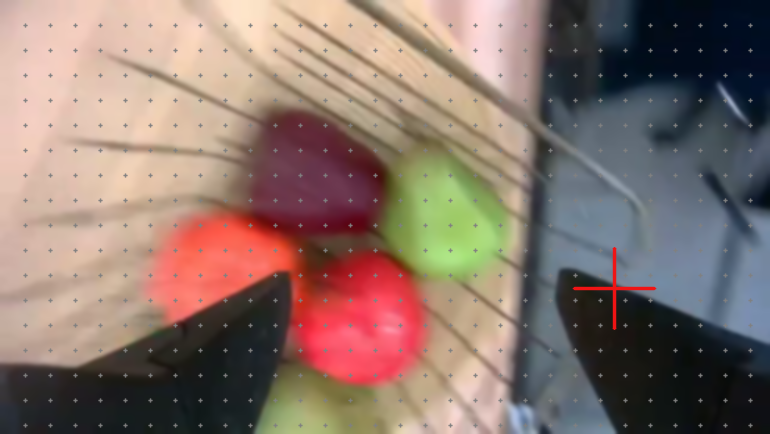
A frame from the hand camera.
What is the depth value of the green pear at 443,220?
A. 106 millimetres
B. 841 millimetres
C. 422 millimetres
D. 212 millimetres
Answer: D
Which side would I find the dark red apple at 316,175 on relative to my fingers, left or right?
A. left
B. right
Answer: A
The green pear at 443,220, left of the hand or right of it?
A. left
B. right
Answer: B
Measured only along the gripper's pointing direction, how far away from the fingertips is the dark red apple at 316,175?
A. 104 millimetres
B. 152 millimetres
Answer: A
